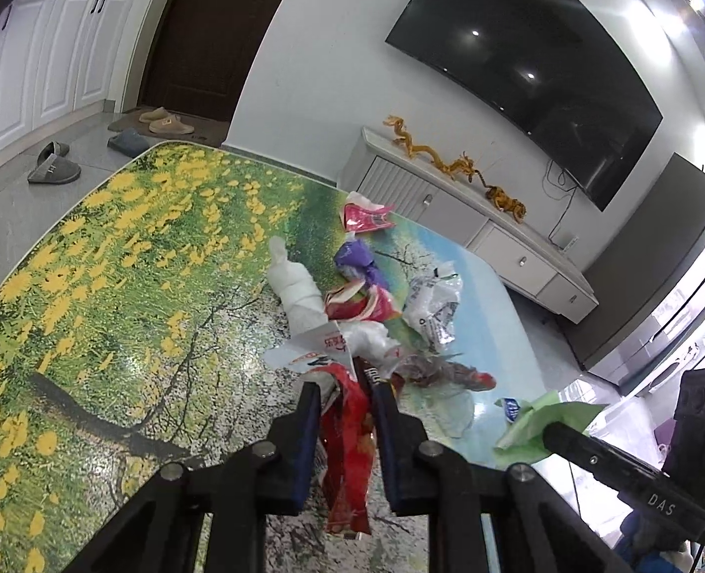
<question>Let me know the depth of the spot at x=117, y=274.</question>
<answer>The depth at the spot at x=117, y=274 is 182 mm.</answer>
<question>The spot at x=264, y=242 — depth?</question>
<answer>In camera coordinates, the spot at x=264, y=242 has a depth of 284 mm.</answer>
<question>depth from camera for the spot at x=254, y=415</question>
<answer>Along the camera's viewing axis, the spot at x=254, y=415 is 164 mm out.</answer>
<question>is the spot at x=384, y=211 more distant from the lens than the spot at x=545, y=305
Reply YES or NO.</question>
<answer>NO.</answer>
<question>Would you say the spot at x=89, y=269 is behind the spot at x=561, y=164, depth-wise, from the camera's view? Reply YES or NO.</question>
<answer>NO.</answer>
